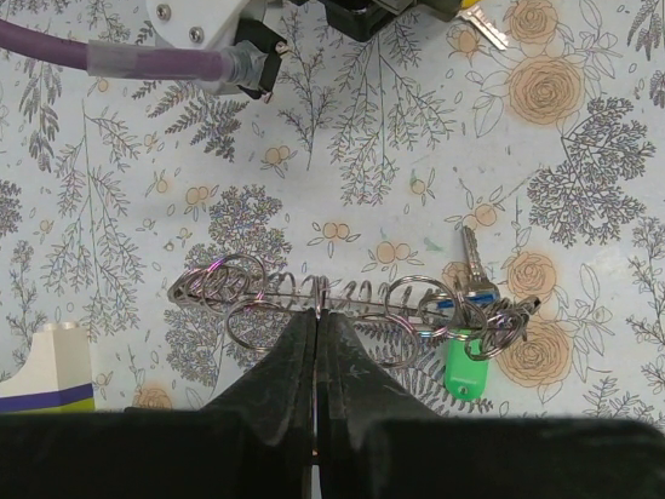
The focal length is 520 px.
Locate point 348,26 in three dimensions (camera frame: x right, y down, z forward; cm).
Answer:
(0.6, -9.1, 21.3)

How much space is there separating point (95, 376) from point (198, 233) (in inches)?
4.80

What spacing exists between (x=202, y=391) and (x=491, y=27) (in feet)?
0.93

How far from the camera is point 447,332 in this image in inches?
11.47

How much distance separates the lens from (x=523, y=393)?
0.29 m

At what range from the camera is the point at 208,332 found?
13.11 inches

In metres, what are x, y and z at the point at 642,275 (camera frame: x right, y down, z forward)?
(0.166, 0.014, 0.276)

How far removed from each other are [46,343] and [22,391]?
0.04 metres

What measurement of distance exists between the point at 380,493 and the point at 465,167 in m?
0.29

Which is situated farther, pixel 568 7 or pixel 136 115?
pixel 136 115

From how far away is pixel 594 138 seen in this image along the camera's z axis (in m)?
0.29

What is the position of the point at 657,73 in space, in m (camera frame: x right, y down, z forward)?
(0.176, -0.096, 0.282)

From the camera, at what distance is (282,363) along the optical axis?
3.92 inches

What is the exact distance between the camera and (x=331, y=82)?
32.5 cm

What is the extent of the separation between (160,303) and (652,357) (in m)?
0.29

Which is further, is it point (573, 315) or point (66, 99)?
point (66, 99)

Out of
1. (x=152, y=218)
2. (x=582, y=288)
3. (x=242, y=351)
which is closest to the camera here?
(x=582, y=288)

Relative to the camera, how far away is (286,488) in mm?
48

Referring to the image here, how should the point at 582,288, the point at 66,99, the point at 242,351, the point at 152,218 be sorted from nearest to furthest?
the point at 582,288
the point at 242,351
the point at 152,218
the point at 66,99

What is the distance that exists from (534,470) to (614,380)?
0.29m

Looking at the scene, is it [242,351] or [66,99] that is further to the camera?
[66,99]

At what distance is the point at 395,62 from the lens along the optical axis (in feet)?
1.04

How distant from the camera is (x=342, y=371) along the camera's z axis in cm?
9.5
